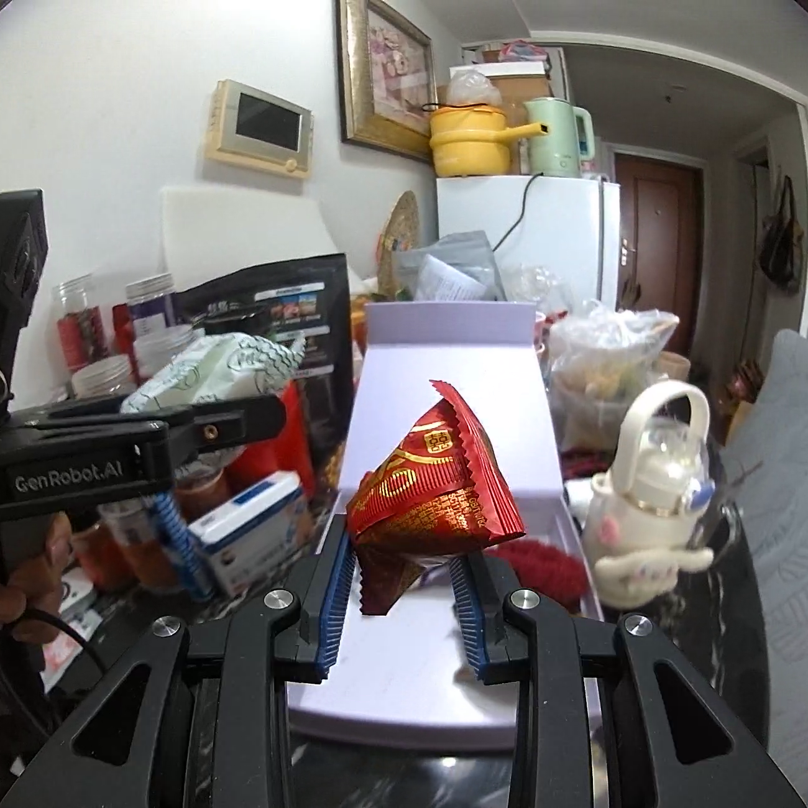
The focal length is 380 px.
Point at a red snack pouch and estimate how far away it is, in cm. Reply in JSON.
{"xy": [434, 485], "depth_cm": 8.6}
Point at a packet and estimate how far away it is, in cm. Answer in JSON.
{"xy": [217, 367], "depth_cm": 14.1}
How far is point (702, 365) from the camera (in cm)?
265.3
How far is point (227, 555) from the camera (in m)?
0.303
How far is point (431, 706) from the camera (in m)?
0.222
